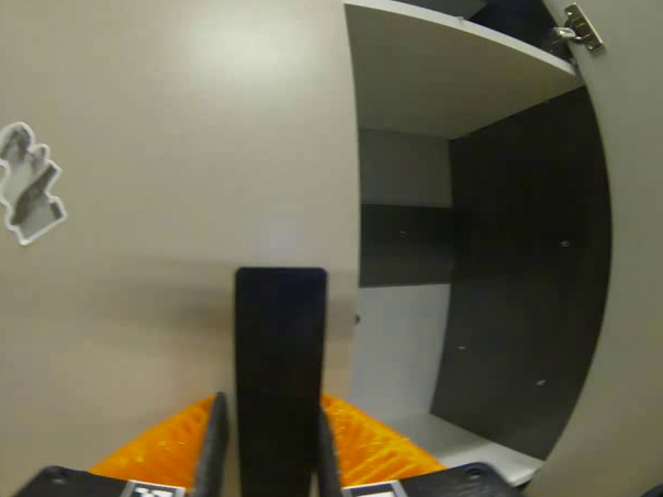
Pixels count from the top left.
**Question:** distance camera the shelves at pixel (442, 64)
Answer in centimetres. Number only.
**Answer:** 23

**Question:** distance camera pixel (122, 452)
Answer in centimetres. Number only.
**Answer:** 8

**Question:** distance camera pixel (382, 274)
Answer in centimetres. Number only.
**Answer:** 46

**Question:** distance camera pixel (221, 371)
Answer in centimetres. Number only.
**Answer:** 13

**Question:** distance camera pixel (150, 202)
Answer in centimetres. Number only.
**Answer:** 12

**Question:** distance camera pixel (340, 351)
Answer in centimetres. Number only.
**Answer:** 14

